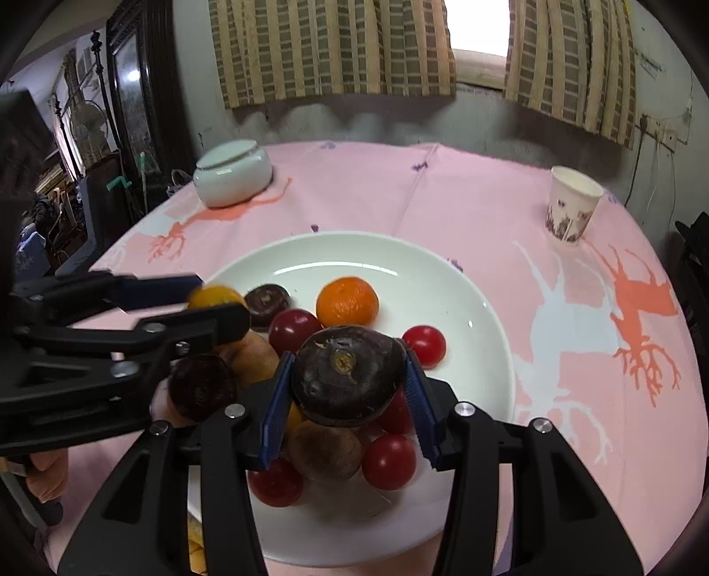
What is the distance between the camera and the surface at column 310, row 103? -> Roughly 87.0 cm from the viewpoint.
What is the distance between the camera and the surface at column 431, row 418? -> Roughly 7.5 cm from the viewpoint.
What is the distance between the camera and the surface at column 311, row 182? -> Roughly 39.9 cm from the viewpoint.
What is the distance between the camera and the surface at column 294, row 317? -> Roughly 17.7 cm from the viewpoint.
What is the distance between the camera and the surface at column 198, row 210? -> Roughly 40.9 cm from the viewpoint.
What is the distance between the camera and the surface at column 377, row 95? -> Roughly 77.8 cm from the viewpoint.
